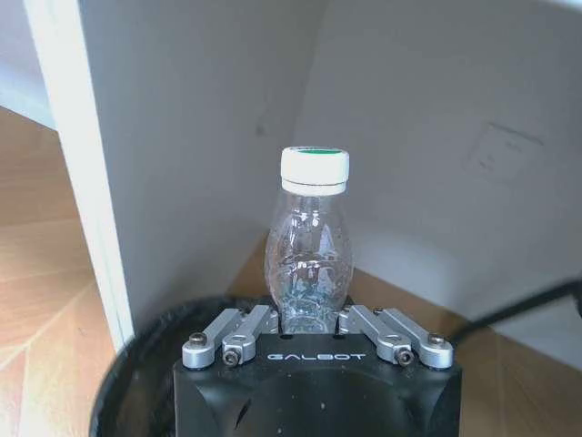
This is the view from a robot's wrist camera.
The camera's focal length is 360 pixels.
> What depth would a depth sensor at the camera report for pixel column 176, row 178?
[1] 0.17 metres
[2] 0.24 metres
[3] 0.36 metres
3
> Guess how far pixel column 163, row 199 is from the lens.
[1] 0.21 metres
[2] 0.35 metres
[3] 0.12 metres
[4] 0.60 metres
2
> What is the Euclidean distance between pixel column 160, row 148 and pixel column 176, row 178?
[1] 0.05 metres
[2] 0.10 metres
1
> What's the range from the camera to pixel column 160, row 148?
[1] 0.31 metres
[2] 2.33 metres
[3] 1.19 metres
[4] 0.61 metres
1
